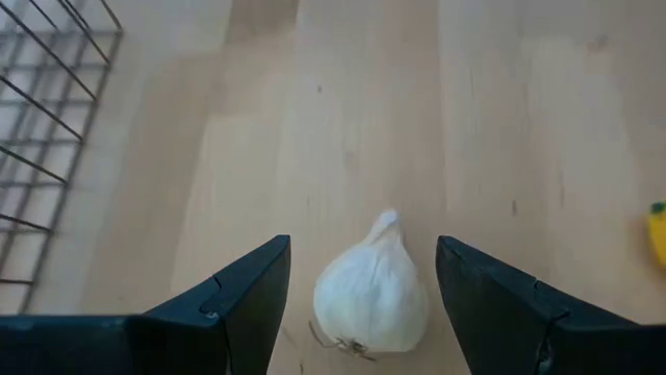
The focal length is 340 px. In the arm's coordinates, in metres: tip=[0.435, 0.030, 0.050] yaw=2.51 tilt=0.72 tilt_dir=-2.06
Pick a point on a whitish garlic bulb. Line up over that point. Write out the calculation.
Whitish garlic bulb: pixel (372, 298)
Spot straight below the gripper: (370, 265)
Gap right in the picture ≈ 0.000 m
Gap up in the picture ≈ -0.014 m
Picture right, in the arm's axes = (cos(yaw), sin(yaw)) = (cos(2.51), sin(2.51)) = (-0.807, 0.590)
Picture up, in the arm's axes = (-sin(yaw), cos(yaw)) = (-0.590, -0.807)
Move = gap right × picture right + gap up × picture up = 0.000 × (-0.807, 0.590) + (-0.014) × (-0.590, -0.807) = (0.008, 0.011) m
Goal = tip + move = (0.435, 0.030) + (0.008, 0.011) = (0.443, 0.041) m
Distance to move = √(0.008² + 0.011²) = 0.014 m
Lined up to begin with (within 0.02 m)? 0.014 < 0.02, so yes
